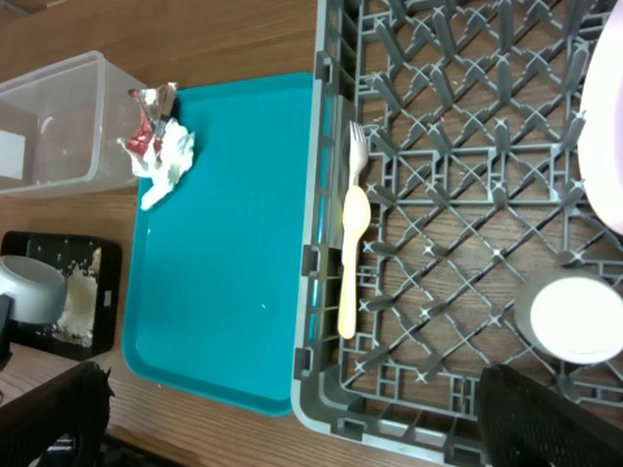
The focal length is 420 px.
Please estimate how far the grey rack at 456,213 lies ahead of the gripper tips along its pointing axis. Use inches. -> 12.3
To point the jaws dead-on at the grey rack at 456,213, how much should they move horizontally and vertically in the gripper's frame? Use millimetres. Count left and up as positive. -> (-160, -85)
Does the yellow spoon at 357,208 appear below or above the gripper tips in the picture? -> above
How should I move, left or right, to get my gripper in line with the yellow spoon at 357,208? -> right
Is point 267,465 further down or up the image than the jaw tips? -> down
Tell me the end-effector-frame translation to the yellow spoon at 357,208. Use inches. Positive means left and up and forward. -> (-2.5, -3.3, 12.7)
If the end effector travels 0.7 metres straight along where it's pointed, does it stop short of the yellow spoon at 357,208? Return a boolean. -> false
